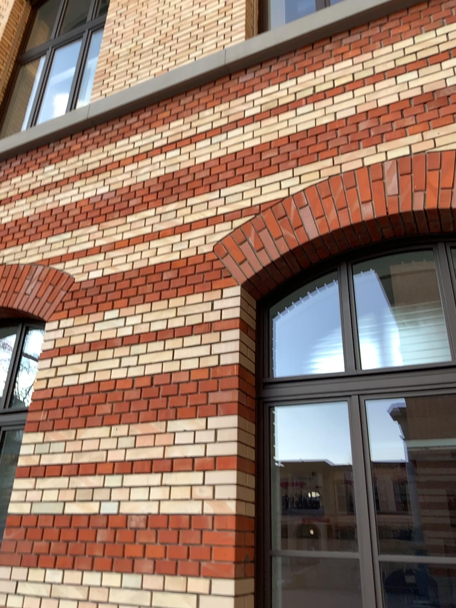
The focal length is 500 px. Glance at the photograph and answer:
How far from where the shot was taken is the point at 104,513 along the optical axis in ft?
9.16

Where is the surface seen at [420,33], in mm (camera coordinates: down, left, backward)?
(-1670, -1221, -3180)

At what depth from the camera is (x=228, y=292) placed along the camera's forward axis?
9.90 ft

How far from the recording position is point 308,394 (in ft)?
9.39

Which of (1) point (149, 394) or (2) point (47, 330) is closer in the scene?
(1) point (149, 394)

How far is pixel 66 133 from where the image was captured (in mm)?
4566

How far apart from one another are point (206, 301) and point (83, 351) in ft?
3.11

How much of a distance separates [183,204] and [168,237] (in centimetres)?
27

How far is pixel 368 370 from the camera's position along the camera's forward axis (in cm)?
276

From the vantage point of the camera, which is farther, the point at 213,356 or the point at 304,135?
the point at 304,135

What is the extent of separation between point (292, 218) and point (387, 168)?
0.61 m

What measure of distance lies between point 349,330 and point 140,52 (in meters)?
3.23

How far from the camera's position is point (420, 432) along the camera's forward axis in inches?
148

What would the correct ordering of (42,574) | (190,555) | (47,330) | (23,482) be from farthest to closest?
(47,330) > (23,482) > (42,574) > (190,555)

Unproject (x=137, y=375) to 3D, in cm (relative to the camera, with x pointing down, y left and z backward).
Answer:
(48, 55, -308)

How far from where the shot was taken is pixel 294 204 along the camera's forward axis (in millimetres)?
3105

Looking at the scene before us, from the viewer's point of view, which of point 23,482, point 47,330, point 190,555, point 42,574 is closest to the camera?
point 190,555

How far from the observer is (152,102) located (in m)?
4.20

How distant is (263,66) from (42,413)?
2.92m

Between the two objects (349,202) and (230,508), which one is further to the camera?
(349,202)

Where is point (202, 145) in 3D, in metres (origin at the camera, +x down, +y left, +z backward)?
(-1.12, 0.18, -3.69)

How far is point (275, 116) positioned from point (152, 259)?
1.30 meters

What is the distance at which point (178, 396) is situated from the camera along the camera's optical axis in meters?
2.89
